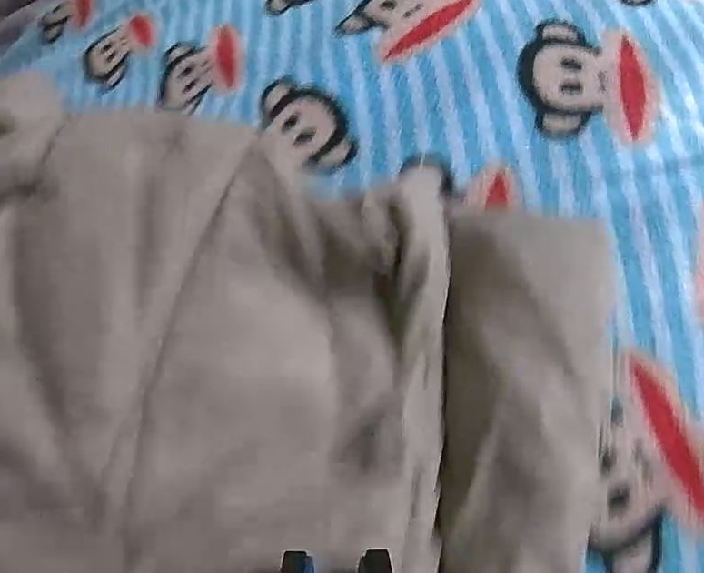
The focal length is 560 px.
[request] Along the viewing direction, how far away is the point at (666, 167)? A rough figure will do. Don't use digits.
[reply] twenty-three centimetres
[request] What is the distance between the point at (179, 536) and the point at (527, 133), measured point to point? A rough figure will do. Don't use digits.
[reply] twenty-three centimetres
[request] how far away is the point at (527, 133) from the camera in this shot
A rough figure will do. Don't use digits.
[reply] twenty-five centimetres
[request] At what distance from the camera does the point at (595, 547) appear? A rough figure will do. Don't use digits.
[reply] eighteen centimetres
